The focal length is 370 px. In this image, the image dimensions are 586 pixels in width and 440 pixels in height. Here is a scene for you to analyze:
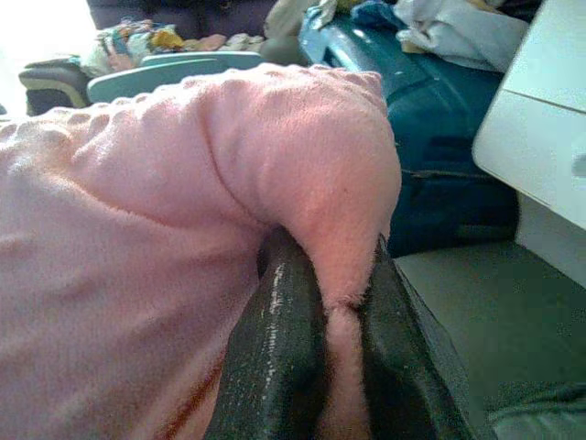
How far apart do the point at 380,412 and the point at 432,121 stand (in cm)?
43.2

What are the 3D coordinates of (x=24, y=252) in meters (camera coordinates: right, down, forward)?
(-0.067, 0.009, 0.093)

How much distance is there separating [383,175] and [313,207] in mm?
16

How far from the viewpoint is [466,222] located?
1.685ft

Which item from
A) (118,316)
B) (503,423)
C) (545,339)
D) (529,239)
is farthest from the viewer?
(529,239)

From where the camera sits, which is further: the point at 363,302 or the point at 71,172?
the point at 71,172

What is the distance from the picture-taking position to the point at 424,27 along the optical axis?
539 mm

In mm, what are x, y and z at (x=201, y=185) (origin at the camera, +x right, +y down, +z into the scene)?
(-24, -8, 97)

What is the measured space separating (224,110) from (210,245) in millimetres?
36

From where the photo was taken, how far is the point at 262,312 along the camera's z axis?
0.06 meters

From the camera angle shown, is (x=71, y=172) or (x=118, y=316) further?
(x=71, y=172)

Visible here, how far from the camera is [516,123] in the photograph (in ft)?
1.20

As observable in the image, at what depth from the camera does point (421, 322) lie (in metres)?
0.06

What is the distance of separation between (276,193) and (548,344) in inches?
15.21

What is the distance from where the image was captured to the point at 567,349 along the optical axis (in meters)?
0.34

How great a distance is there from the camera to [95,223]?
0.315 ft

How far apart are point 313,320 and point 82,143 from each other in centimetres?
10.4

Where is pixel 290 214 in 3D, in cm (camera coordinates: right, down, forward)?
(0.0, -0.1, 7.7)

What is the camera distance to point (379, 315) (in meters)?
0.06

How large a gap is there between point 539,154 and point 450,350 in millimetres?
361

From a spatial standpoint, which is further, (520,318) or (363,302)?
(520,318)

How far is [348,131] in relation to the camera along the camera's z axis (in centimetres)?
7.5

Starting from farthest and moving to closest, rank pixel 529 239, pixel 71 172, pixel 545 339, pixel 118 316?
pixel 529 239 → pixel 545 339 → pixel 71 172 → pixel 118 316
